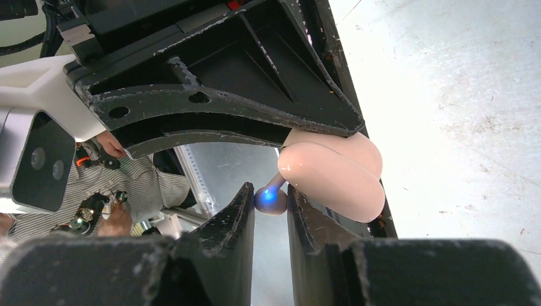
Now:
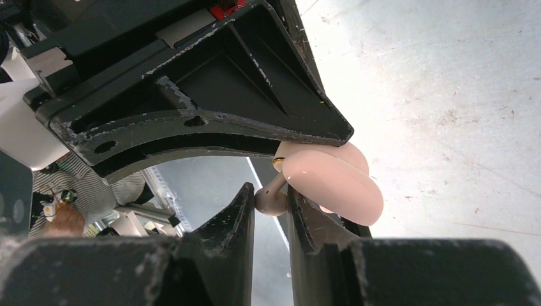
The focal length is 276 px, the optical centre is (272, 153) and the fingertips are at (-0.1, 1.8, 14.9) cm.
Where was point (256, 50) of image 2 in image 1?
[272, 43]
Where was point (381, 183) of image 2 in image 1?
[412, 195]
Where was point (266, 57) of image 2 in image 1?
[282, 49]
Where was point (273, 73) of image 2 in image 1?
[284, 63]
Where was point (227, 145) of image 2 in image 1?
[238, 130]
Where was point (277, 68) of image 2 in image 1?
[291, 59]
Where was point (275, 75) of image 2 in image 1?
[287, 65]
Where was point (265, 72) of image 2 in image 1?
[272, 59]
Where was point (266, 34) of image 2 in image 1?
[280, 27]
